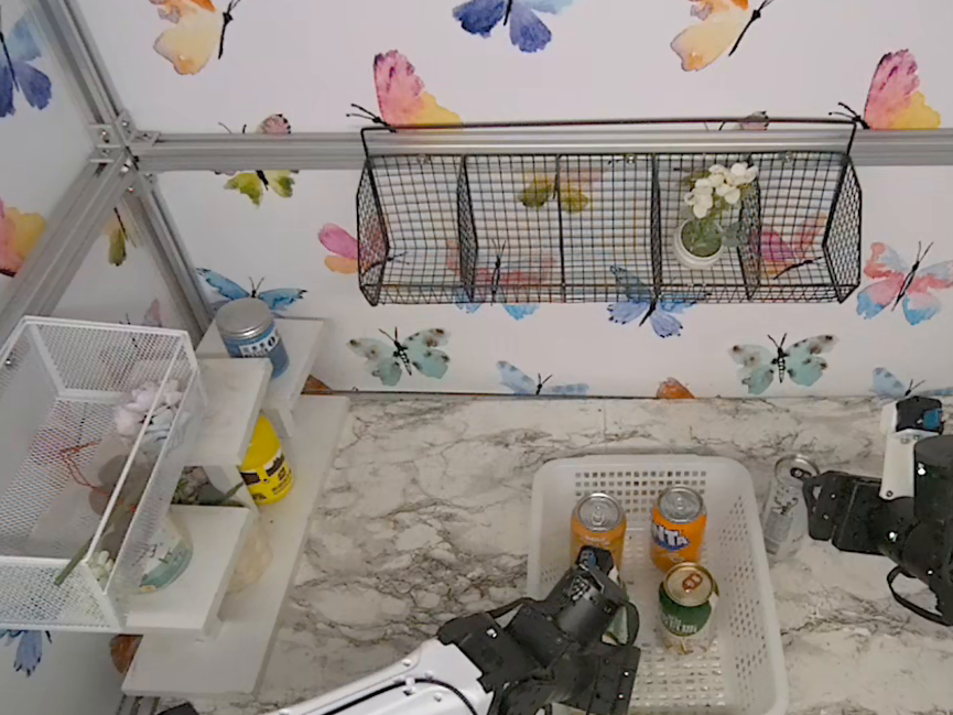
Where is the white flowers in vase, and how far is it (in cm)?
(699, 239), 97.4 cm
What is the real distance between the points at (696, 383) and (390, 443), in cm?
45.4
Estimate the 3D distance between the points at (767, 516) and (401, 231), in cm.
56.5
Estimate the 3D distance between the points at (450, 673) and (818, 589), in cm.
59.0
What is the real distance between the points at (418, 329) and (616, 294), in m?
0.300
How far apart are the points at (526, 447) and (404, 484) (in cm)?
17.5
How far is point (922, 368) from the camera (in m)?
1.205
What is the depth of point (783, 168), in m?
0.958
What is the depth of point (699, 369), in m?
1.222
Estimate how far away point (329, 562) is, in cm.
105.4
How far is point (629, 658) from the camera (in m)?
0.783
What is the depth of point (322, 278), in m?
1.100
